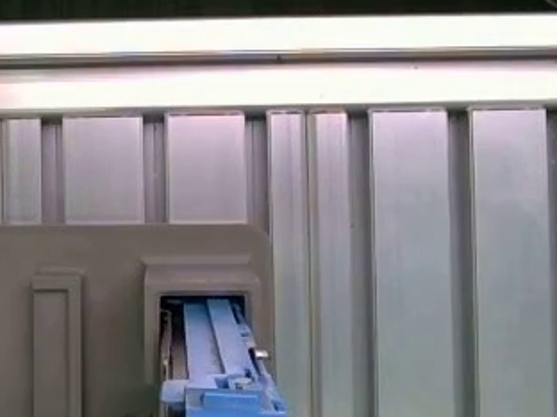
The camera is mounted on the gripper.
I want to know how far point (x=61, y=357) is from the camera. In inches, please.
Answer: 10.0
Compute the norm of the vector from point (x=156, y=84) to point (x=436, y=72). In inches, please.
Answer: 4.4
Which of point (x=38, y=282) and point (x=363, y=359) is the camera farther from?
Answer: point (x=363, y=359)
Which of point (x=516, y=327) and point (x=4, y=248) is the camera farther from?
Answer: point (x=516, y=327)
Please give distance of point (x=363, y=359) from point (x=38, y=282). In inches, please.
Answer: 5.1
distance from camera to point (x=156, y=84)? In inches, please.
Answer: 10.5
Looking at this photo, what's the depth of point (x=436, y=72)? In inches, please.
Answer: 11.3
